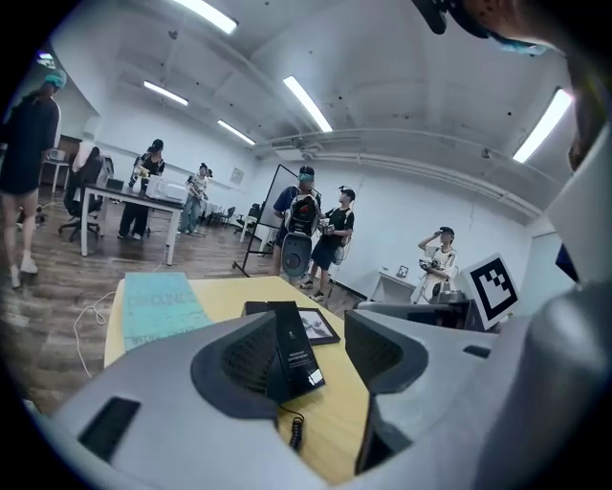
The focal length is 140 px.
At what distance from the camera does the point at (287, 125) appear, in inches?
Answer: I'd estimate 125.2 inches.
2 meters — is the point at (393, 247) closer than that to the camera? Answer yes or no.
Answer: no
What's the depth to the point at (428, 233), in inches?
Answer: The depth is 91.8 inches.
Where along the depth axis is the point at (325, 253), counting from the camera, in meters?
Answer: Depth: 2.115 meters.
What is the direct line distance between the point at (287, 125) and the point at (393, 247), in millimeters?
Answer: I get 3943 millimeters.
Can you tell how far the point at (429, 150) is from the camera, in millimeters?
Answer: It's 2117 millimeters away.
